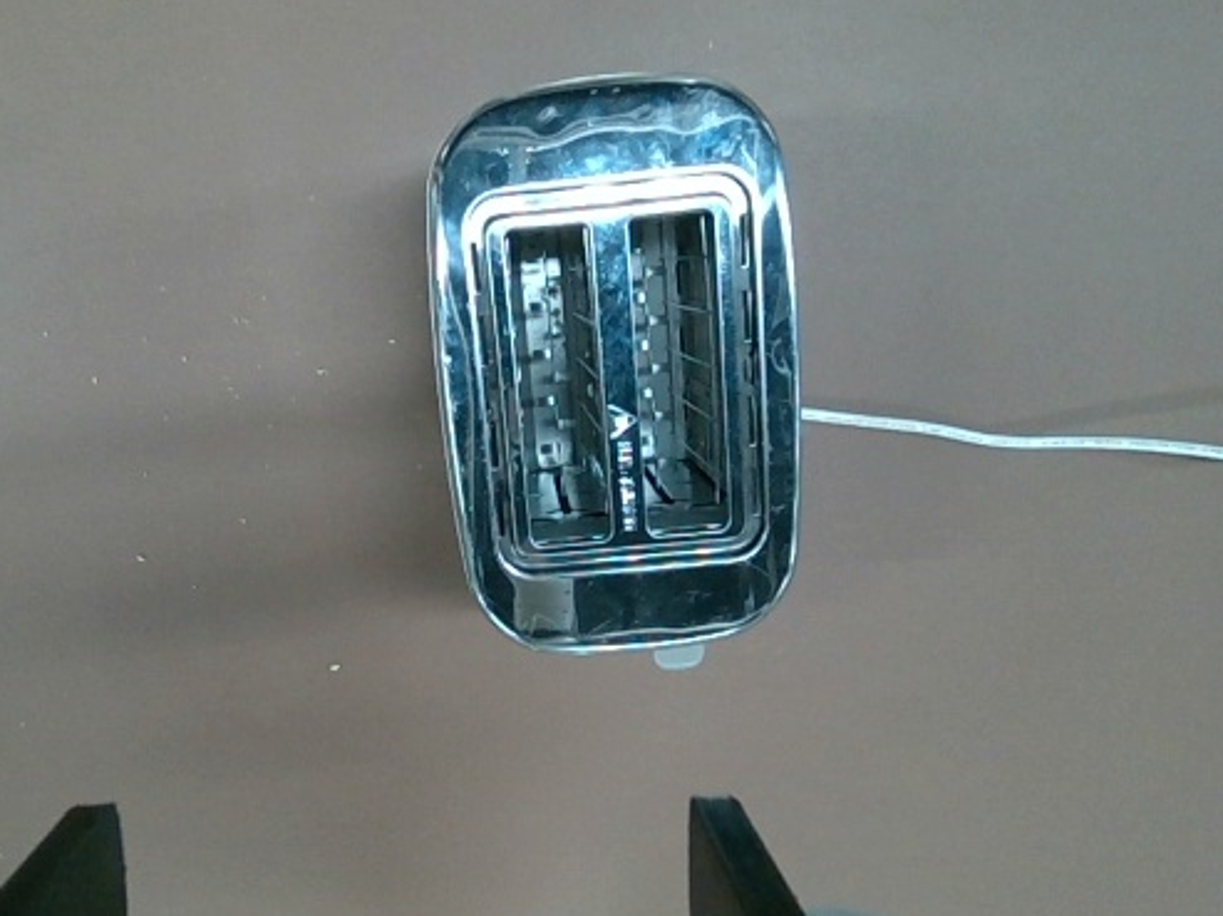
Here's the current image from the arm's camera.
**Question:** Guess how far the toaster is from the lens.
**Answer:** 40.9 cm

**Question:** Would you mind estimating how wide the toaster is?
**Answer:** 15.4 cm

**Question:** Give me the longest visible dimension of the toaster.
**Answer:** 24.6 cm

